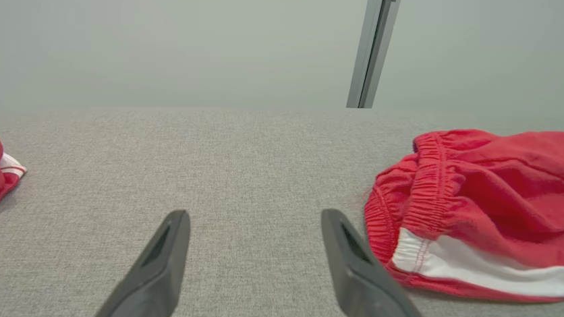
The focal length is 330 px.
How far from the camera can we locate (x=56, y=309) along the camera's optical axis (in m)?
0.165

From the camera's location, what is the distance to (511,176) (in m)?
0.218

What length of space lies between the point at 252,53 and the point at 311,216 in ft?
1.724

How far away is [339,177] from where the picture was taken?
291mm

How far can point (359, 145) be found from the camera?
0.349 metres

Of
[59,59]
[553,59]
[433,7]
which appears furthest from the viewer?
[553,59]

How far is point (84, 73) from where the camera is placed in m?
0.660

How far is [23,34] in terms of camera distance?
0.606m

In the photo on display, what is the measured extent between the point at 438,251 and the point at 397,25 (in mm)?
636

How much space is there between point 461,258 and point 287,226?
10.9 cm

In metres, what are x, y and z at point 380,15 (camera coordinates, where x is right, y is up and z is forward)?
(0.200, 0.289, 0.708)

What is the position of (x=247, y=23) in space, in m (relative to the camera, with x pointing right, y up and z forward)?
(-0.066, 0.260, 0.667)

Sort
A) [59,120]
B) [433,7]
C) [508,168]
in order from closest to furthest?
[508,168]
[59,120]
[433,7]

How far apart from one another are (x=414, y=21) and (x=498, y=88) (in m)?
0.282

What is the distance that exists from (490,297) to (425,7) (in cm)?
66.2

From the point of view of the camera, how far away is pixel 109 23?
2.052 ft

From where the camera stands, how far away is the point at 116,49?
0.649 metres

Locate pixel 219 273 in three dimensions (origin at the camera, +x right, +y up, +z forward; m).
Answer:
(-0.038, -0.070, 0.194)

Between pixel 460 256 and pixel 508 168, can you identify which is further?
pixel 508 168

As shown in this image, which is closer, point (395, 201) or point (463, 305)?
point (463, 305)

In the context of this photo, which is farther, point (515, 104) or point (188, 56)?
point (515, 104)

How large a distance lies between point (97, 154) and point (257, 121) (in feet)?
0.585

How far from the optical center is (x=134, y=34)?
2.108 feet
